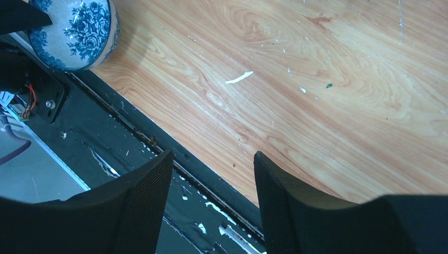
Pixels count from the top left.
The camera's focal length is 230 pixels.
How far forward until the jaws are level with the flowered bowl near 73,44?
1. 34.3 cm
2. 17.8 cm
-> 2.
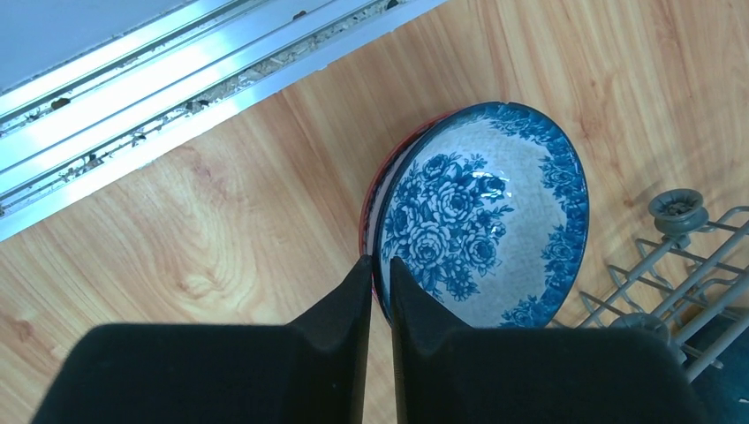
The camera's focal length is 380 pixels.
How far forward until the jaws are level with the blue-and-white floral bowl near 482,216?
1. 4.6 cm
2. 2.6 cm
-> 1.
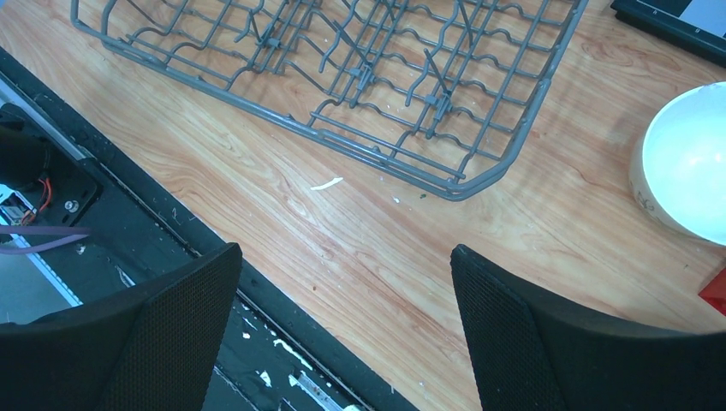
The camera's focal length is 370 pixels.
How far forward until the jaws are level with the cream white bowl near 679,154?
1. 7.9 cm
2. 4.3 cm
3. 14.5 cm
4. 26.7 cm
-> 3.
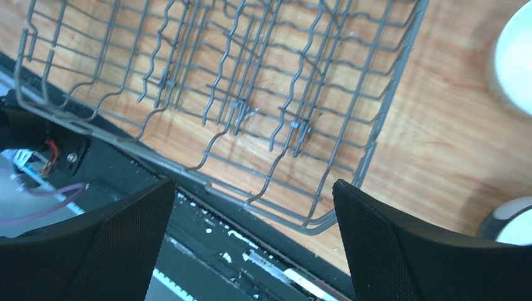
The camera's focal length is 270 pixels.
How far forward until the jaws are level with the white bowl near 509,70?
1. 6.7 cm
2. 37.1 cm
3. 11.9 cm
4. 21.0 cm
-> 3.
